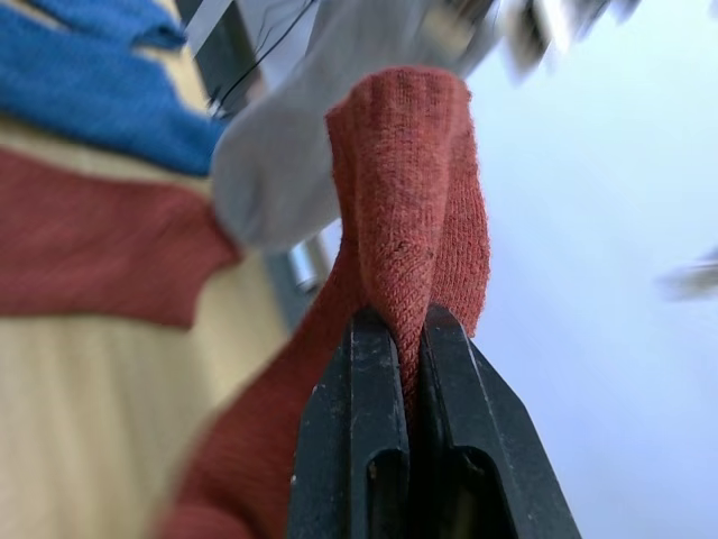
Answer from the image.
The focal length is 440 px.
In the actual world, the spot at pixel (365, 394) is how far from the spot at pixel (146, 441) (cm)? 18.8 cm
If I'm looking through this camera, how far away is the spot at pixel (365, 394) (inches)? 2.5 in
